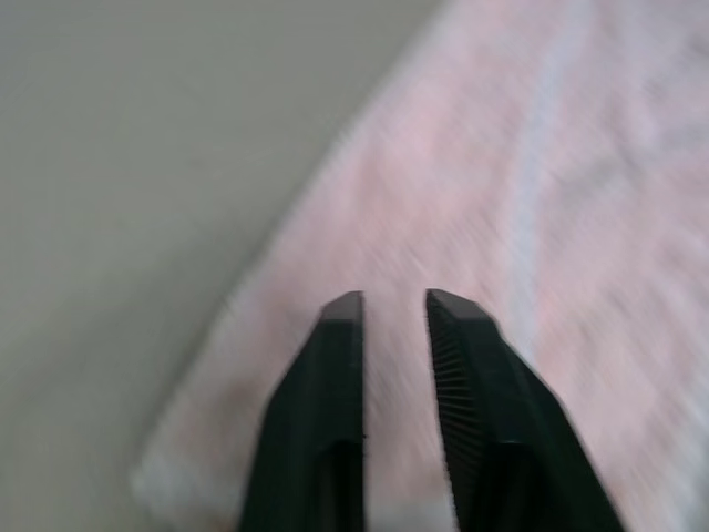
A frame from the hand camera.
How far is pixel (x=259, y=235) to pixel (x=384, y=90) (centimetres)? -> 7.8 centimetres
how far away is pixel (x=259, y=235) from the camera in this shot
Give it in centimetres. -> 15.9 centimetres
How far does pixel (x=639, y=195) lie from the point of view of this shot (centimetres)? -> 15.7 centimetres
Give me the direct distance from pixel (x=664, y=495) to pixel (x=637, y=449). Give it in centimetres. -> 1.2 centimetres
